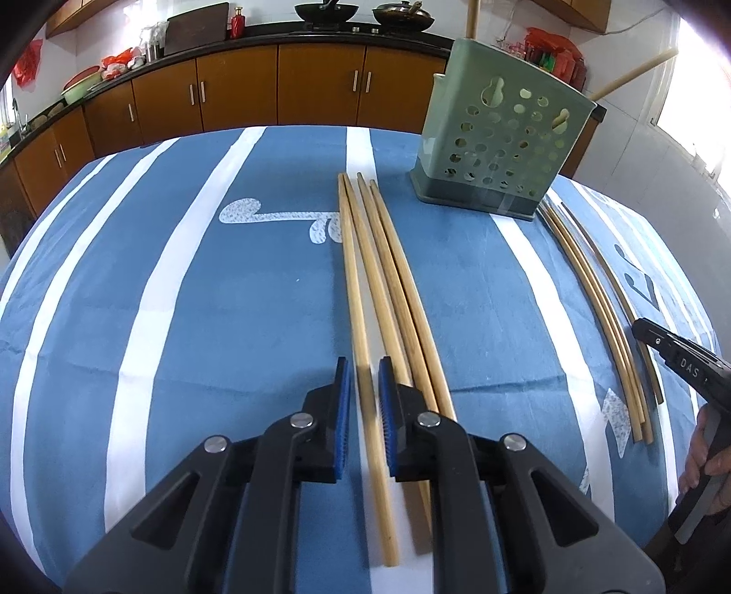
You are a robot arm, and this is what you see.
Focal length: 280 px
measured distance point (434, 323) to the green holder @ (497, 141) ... 15 centimetres.
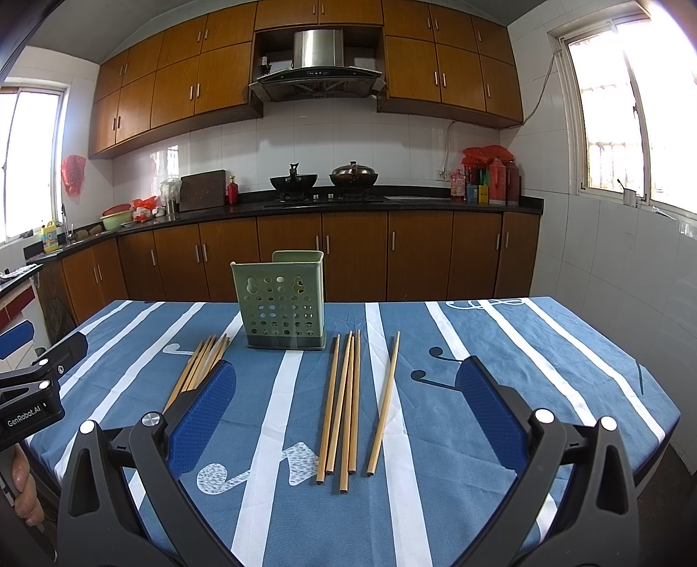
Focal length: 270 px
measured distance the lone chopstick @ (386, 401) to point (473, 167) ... 208 centimetres.
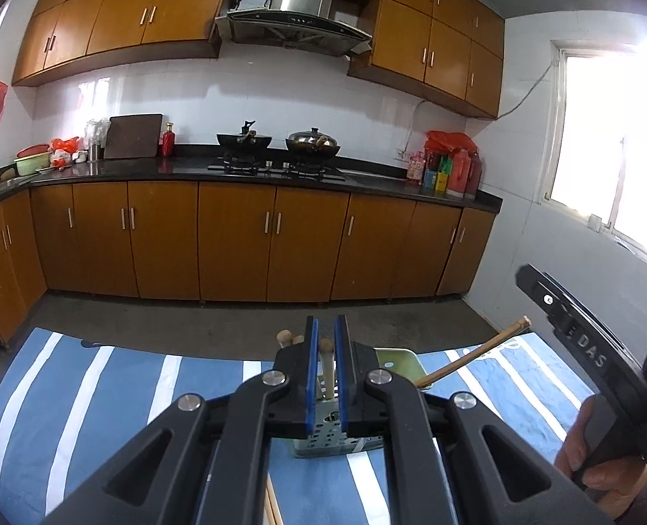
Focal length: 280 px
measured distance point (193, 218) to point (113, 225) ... 46 centimetres.
